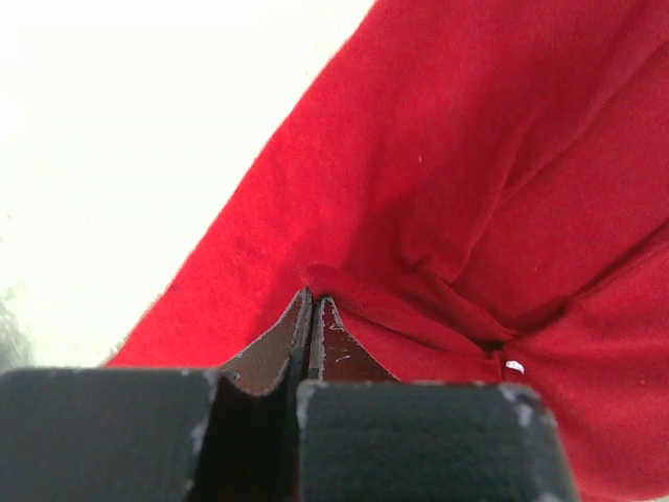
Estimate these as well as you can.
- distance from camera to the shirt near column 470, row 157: 17 cm
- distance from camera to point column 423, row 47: 16 cm
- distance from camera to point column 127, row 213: 22 cm
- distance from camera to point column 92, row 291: 24 cm
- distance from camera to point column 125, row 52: 19 cm
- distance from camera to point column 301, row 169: 18 cm
